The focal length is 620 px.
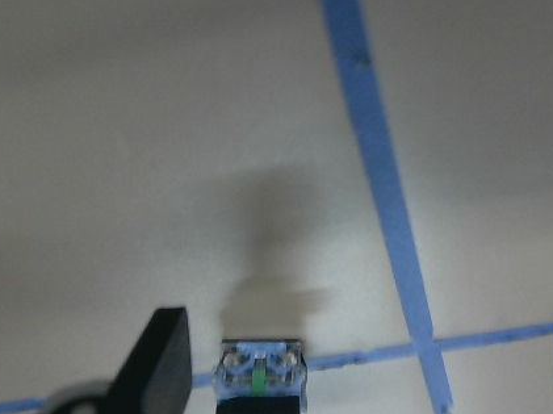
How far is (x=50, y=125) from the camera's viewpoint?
0.182 m

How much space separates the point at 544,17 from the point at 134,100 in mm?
112

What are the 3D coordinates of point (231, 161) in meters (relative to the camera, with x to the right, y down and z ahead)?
(-0.013, -0.014, 0.188)

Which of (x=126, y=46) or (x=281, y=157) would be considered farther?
(x=281, y=157)

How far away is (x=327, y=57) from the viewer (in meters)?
0.160

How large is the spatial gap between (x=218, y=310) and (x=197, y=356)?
3.4 centimetres

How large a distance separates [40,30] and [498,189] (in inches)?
5.51

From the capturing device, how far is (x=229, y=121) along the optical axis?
177mm

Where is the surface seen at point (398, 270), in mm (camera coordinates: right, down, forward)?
(44, 23, 219)

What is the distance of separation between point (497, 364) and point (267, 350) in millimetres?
98

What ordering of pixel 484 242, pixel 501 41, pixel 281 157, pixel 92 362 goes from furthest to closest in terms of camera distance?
pixel 92 362 > pixel 484 242 > pixel 281 157 > pixel 501 41

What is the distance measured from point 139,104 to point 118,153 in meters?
0.020

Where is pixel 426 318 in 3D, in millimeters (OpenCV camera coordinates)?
(58, 43, 239)

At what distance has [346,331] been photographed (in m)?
0.247

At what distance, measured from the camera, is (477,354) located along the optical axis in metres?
0.254

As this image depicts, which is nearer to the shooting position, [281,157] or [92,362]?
[281,157]

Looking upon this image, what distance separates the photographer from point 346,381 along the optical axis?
273 millimetres

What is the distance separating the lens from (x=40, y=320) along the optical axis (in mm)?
250

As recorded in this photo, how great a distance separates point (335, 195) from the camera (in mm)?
196

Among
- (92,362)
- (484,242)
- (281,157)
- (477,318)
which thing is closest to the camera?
(281,157)

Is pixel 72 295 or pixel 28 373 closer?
pixel 72 295

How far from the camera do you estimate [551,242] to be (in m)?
0.206

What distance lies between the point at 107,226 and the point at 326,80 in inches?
3.66
